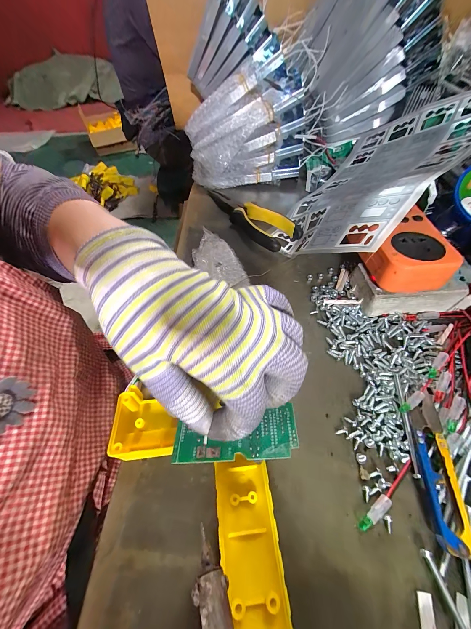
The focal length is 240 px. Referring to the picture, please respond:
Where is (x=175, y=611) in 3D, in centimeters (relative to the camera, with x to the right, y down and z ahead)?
(-3.4, 16.8, 13.4)

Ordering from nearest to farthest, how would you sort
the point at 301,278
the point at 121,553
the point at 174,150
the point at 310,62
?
the point at 121,553 → the point at 301,278 → the point at 310,62 → the point at 174,150

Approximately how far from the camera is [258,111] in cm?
34.6

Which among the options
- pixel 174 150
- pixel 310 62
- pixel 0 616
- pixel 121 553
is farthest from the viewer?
pixel 174 150

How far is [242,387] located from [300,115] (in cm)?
42.8

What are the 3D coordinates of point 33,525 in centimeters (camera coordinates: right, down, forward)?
(-11.9, 12.4, 14.0)

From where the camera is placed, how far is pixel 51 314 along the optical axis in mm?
200

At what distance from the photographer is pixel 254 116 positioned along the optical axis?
0.348m

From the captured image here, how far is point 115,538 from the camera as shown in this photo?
0.509 feet

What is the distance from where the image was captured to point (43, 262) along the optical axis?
0.219m

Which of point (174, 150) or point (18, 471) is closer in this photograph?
point (18, 471)

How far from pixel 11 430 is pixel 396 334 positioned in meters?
0.311

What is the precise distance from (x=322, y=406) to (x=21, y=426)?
21.3cm

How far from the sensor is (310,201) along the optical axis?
0.339 meters

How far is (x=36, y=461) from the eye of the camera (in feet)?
0.496

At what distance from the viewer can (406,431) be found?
181mm

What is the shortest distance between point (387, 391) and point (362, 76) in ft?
1.561

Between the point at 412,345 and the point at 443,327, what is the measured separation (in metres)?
0.041

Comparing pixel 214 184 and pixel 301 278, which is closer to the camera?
pixel 301 278

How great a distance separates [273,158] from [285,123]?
1.86 inches

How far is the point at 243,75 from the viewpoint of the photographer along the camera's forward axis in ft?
1.221

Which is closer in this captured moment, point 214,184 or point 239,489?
point 239,489

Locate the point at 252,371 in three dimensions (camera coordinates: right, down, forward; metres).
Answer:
(0.009, 0.030, 0.126)
